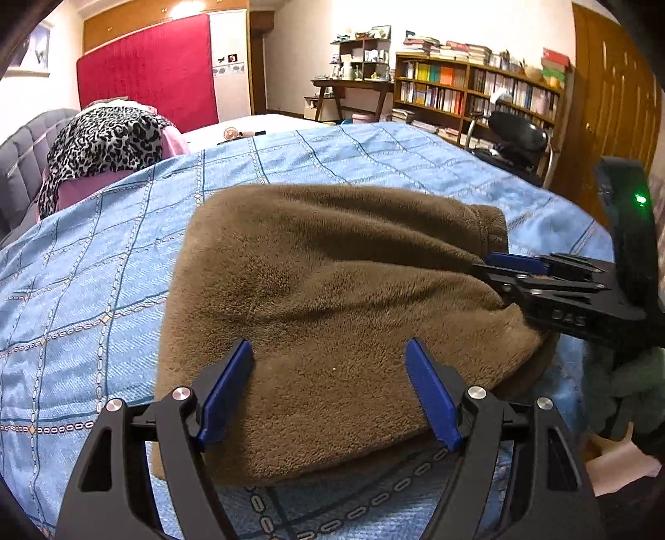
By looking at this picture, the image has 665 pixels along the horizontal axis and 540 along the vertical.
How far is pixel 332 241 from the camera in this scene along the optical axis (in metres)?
0.15

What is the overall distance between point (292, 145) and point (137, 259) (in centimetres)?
44.7

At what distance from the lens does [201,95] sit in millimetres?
2339

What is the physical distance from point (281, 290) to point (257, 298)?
0.044 ft

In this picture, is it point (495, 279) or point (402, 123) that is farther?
point (402, 123)

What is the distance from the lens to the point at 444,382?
0.255 ft

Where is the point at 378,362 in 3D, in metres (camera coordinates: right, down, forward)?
(0.024, 0.043, 0.117)

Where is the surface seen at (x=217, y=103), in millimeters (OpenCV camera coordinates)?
(-1512, -2308, 2638)

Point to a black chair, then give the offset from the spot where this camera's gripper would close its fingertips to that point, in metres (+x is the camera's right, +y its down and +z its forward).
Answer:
(515, 137), offset (1.173, -0.893, 0.976)

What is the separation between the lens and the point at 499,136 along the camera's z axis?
1203 millimetres

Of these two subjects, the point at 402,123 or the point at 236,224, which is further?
the point at 402,123

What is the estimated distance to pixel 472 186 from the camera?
446 millimetres

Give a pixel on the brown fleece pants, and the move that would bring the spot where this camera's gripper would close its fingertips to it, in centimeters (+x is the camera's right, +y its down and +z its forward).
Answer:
(332, 299), offset (0.2, -2.1, 0.5)

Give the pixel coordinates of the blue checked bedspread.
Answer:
[104, 270]

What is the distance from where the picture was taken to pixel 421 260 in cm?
16.4

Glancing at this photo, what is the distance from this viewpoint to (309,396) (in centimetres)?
10.0

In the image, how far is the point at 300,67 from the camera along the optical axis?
3310 mm

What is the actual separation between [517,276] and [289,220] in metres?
0.16

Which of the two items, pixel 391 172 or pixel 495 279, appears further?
pixel 391 172

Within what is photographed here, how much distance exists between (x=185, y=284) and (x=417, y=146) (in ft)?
2.28
